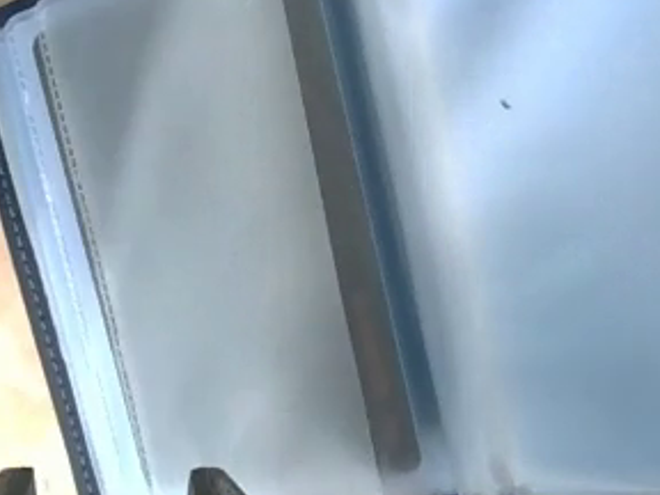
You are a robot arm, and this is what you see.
Which has more distance from the camera: the surface at 95,218 or the surface at 51,464?
surface at 51,464
Tell me the distance from the viewpoint to the surface at 108,383. Use cm. Leave out the unit.
18.0
distance from camera to the surface at 321,459 (cm)? Leave out the unit.
15.9
Measure the surface at 95,218 to the surface at 244,175, straight line. Use cm. Leave out the unit.
3.1
